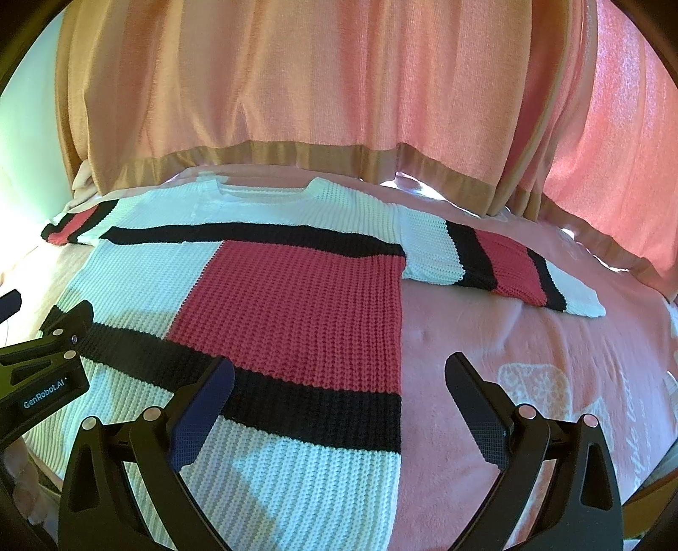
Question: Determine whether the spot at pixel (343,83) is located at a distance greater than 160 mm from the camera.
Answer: yes

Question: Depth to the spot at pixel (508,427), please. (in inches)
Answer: 2.5 in

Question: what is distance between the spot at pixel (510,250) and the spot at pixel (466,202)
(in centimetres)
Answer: 13.7 cm

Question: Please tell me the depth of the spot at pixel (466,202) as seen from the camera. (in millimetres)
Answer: 429 mm

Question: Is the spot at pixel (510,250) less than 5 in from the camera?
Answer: no

